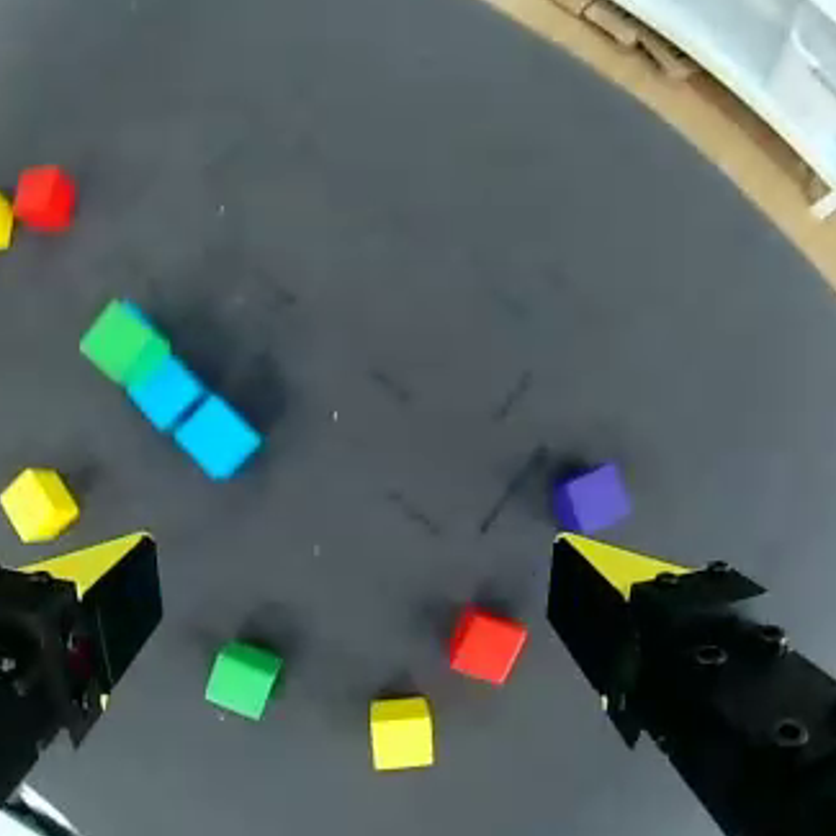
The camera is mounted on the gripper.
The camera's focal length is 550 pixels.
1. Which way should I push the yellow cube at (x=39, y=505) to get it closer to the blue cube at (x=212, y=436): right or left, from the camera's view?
Right
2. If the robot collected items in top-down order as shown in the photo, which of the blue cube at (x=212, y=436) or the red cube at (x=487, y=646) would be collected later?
The red cube
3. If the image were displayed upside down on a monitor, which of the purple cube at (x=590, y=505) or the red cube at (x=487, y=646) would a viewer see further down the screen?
The purple cube
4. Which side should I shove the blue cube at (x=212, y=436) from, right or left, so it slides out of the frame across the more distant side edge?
Left
